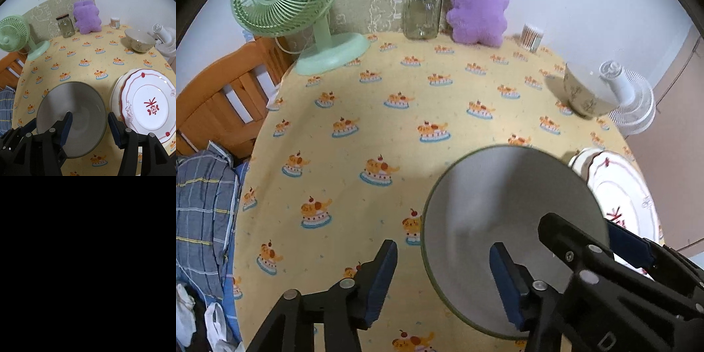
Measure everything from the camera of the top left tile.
<question>Depth to the cotton swab tub seen at (115, 23), please. (Unit: centimeters) Just the number.</question>
<answer>35.0</answer>
<question>Which is the more distant of the spot at pixel (114, 55) and the spot at pixel (77, 102)?</question>
<answer>spot at pixel (114, 55)</answer>
<question>Distance of the spot at pixel (130, 157) from the lens (centimeters)? Just the number.</question>
<answer>3.8</answer>
<question>Determine the distance from the spot at pixel (86, 31) to the spot at pixel (139, 114). (Unit: centimeters) Just the number.</question>
<answer>43.7</answer>
<question>I want to know how far the spot at pixel (139, 114) is from the camera. (Unit: centimeters) Just the number.</question>
<answer>14.9</answer>
<question>How far from the camera would you say the spot at pixel (86, 31) is (centimeters)? Just the number.</question>
<answer>37.3</answer>
